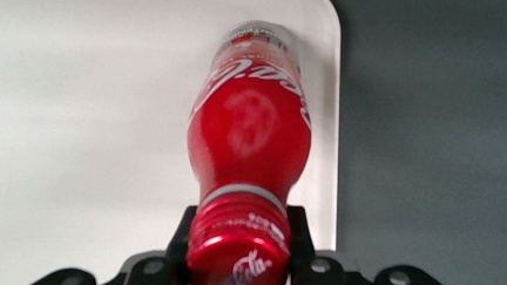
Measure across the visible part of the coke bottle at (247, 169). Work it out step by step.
Actual size ≈ 3.9 cm
Opposite edges: (193, 169), (303, 169)
Size in the image = 303 - 193 = 110 px
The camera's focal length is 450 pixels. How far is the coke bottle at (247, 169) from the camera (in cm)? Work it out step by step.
Depth = focal length · actual size / size in the image = 450 · 3.9 / 110 = 16.0 cm
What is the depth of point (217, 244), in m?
0.110
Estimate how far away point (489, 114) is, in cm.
29.3
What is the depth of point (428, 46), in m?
0.291
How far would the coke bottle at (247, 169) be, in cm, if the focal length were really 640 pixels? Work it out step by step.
Depth = focal length · actual size / size in the image = 640 · 3.9 / 110 = 22.7 cm
